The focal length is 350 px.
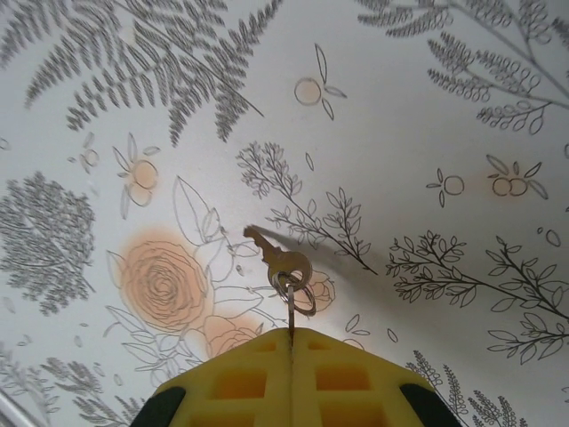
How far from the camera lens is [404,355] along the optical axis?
0.378ft

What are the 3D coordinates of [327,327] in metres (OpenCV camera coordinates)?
(0.014, 0.040, 0.121)

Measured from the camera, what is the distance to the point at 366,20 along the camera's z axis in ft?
0.327

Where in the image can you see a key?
(291, 313)

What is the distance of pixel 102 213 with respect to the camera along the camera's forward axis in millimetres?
137

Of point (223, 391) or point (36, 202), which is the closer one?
point (223, 391)

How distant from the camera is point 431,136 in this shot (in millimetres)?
101

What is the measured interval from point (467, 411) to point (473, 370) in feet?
0.050

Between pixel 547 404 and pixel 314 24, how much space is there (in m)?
0.136

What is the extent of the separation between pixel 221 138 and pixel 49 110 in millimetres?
74

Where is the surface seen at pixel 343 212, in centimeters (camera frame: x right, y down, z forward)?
(1.8, 0.0, 11.2)

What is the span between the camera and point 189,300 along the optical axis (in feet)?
0.438

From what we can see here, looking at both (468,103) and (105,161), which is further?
(105,161)

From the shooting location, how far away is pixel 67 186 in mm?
139

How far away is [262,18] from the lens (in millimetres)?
107

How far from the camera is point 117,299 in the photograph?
0.143 meters

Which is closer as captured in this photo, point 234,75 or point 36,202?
point 234,75

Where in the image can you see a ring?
[300, 292]
